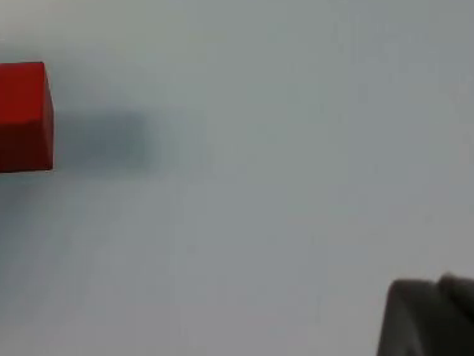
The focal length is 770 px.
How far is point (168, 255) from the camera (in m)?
0.44
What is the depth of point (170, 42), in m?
0.56
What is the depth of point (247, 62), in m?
0.54
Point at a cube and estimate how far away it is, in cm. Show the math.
Pixel: (6, 116)
Edges: (4, 63), (8, 171)
Apparent size = √((8 - 4)² + (171 - 63)²) = 108 px
Real size ≈ 6.8 cm
Distance = focal length · real size / apparent size = 770 · 6.8 / 108 = 48.5 cm
